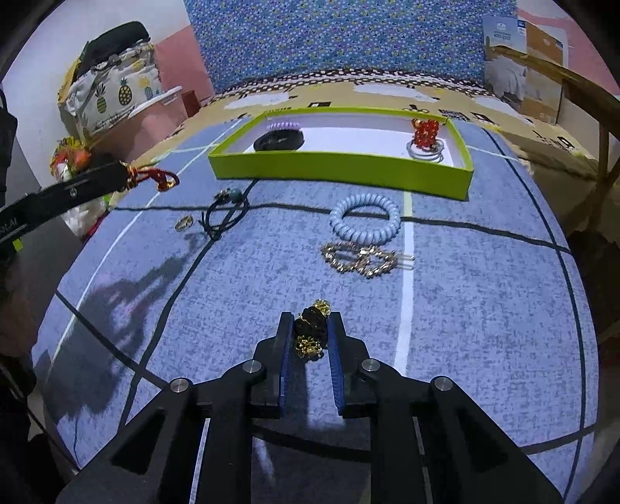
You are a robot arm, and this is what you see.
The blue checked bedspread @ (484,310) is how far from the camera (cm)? 11.6 cm
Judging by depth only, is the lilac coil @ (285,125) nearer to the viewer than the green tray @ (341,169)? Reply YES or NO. NO
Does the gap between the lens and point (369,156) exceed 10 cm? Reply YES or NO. YES
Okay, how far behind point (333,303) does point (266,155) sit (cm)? 7.7 cm
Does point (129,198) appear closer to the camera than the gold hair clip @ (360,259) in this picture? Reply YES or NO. NO
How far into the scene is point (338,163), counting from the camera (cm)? 19.8 cm
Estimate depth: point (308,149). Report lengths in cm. 26.8 cm
